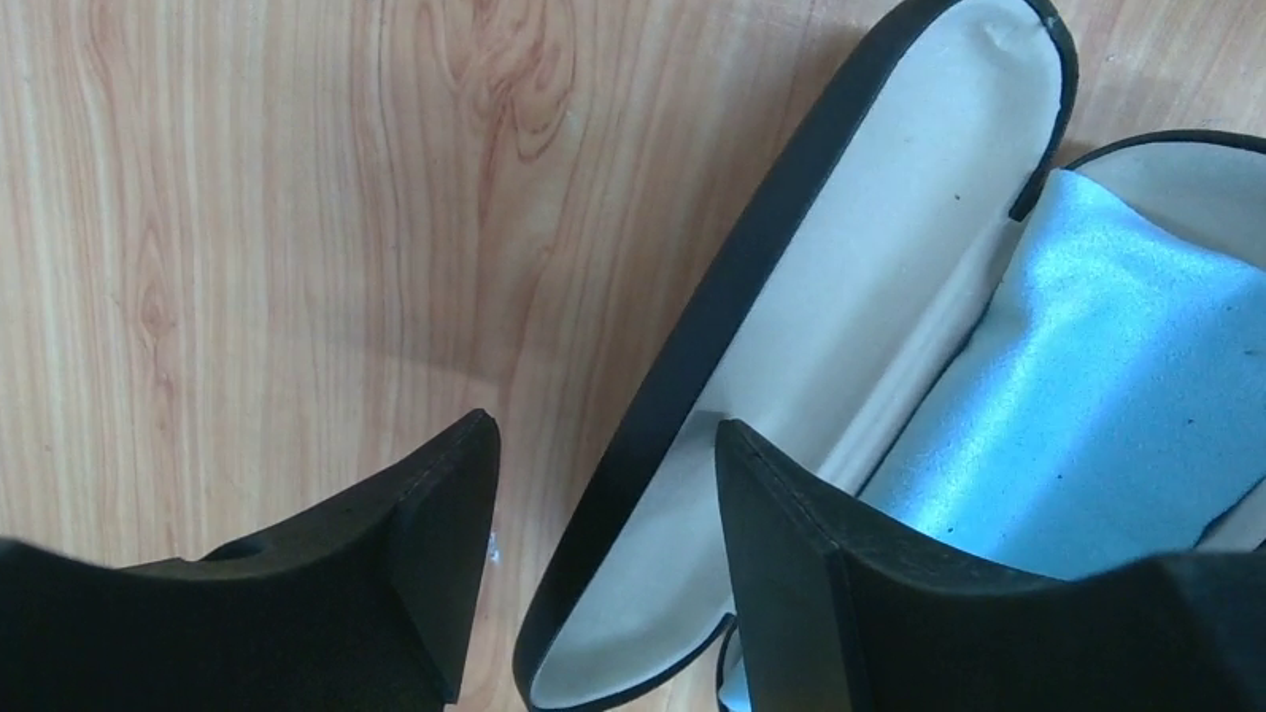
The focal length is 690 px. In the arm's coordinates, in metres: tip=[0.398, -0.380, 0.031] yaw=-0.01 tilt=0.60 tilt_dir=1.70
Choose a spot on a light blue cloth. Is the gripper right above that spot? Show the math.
Light blue cloth: at (1080, 445)
Going straight down, the gripper lands at: (601, 423)
Error right in the picture ≈ 0.095 m
Error up in the picture ≈ 0.004 m
Picture right, in the arm's axes = (cos(yaw), sin(yaw)) = (cos(-0.01), sin(-0.01)) = (1.000, -0.010)
Picture up, in the arm's axes = (-sin(yaw), cos(yaw)) = (0.010, 1.000)
Move = error right * picture right + error up * picture up = 0.095 * (1.000, -0.010) + 0.004 * (0.010, 1.000) = (0.095, 0.003) m
Target = tip + move = (0.398, -0.380) + (0.095, 0.003) = (0.493, -0.377) m
Length of the move = sqrt(0.095^2 + 0.003^2) = 0.095 m
Lined up (within 0.02 m)? 0.095 >= 0.02, so no
